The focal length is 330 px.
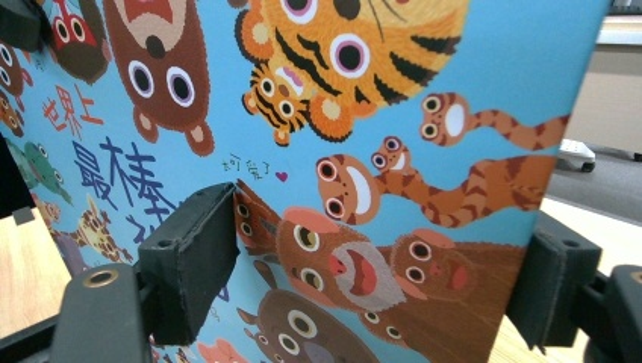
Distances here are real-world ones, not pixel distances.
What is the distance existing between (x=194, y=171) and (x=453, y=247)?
3.01 inches

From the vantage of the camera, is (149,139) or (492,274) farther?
(149,139)

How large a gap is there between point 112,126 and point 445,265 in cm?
12.7

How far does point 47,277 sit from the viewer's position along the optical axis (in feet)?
1.292

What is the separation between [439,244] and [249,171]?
5.1cm

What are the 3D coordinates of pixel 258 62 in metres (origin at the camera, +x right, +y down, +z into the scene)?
(-0.014, -0.028, 0.076)

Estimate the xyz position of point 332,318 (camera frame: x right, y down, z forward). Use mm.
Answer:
(3, 39, 93)

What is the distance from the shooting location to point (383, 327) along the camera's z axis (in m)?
0.086

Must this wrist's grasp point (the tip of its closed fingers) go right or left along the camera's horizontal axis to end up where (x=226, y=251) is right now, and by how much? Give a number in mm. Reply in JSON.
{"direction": "left", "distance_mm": 35}

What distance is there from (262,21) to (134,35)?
0.150ft

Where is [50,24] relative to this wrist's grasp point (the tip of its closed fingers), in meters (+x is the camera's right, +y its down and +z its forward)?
(-0.108, -0.064, 0.008)

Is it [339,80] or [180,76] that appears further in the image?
[180,76]

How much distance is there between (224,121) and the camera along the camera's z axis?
8.8 centimetres

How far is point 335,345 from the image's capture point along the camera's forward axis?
0.097m

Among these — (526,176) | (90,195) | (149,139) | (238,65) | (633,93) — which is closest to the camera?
(526,176)

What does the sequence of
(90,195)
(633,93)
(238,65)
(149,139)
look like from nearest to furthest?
(238,65) → (149,139) → (90,195) → (633,93)

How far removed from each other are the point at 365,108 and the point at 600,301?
5.9cm

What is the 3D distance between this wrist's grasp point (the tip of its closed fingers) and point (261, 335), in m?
0.061

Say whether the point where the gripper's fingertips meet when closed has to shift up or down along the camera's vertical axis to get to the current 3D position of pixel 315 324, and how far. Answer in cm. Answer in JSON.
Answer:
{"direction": "down", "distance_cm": 3.6}

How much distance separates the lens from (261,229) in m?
0.095

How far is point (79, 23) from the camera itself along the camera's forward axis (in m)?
0.106

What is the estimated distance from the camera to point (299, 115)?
76 millimetres

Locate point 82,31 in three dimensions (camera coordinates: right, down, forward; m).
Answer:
(-0.078, -0.050, 0.108)

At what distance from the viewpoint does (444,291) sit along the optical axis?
74 millimetres

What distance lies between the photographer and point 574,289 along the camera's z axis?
0.216 feet

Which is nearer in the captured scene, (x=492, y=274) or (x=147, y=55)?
(x=492, y=274)

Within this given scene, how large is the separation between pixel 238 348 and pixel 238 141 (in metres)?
0.102
